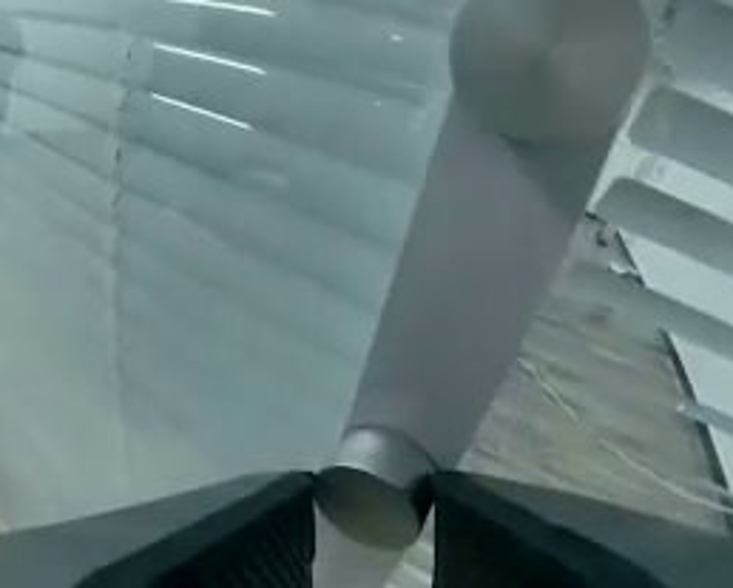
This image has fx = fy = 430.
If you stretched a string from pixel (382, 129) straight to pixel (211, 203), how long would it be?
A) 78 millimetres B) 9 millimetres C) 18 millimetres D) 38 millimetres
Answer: A
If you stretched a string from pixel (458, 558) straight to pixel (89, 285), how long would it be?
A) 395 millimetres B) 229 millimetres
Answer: B
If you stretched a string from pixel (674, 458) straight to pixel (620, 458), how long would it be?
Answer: 17 millimetres
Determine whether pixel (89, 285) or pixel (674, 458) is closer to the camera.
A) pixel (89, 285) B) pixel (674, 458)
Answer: B
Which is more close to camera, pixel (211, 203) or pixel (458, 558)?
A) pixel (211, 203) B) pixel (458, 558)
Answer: B
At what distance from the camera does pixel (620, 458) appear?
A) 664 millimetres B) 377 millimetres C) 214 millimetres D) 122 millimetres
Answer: D
